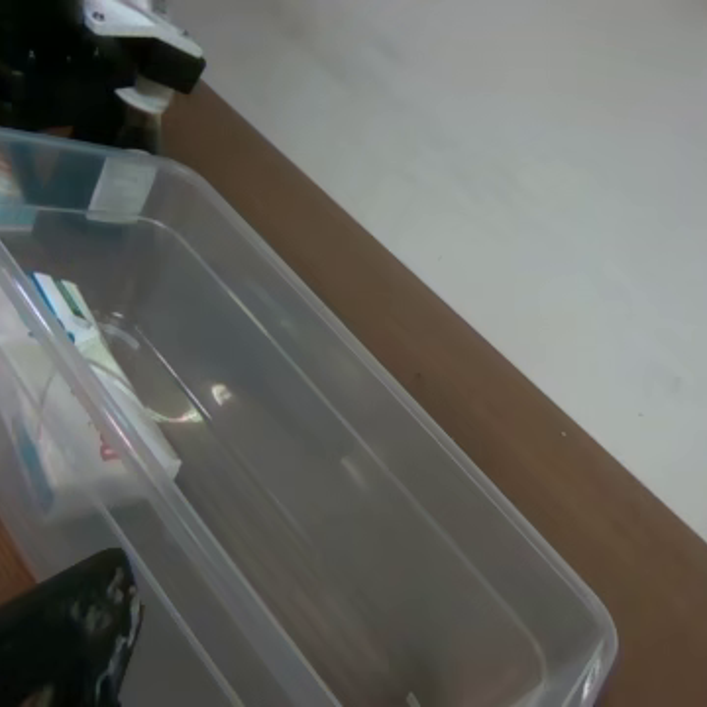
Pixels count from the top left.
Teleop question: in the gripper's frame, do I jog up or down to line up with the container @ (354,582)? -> It's down.
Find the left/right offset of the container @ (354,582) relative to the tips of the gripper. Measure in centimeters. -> 4.6 cm to the left.
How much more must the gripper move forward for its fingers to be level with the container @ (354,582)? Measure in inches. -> Something like 6.6 in.
